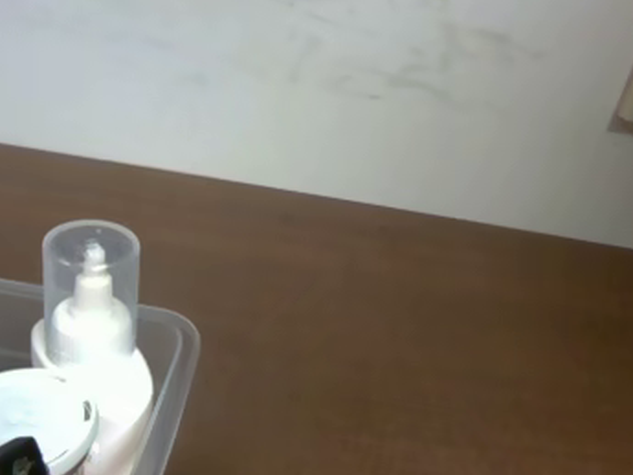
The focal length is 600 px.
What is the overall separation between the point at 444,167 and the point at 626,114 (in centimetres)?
19.2

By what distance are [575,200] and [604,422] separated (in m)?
0.322

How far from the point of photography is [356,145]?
0.616 m

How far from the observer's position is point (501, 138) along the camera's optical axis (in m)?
0.617

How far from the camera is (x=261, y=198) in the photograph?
0.604 meters

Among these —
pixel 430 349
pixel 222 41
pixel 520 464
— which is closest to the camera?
pixel 520 464

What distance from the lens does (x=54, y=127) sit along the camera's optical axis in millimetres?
597

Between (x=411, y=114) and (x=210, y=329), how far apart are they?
0.321m

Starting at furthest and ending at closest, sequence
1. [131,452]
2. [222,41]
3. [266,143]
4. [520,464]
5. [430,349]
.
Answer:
[266,143], [222,41], [430,349], [520,464], [131,452]

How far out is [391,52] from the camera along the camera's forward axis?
57.6 centimetres

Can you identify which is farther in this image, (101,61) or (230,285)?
(101,61)

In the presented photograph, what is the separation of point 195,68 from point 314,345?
313mm

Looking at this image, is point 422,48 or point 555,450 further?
point 422,48

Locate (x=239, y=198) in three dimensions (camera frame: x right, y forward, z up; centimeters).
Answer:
(-7.6, 59.4, 3.8)

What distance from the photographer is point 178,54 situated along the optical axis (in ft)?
1.874

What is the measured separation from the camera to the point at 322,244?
0.540 metres

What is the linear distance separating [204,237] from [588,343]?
330mm

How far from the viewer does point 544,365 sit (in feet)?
1.426

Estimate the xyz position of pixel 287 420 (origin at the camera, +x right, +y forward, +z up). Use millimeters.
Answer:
(-17, 341, -106)

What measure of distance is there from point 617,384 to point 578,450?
9.4 cm

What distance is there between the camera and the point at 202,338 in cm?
39.3

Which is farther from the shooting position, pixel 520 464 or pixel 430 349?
pixel 430 349

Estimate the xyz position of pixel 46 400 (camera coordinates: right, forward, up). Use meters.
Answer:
(-0.064, 0.141, -0.039)
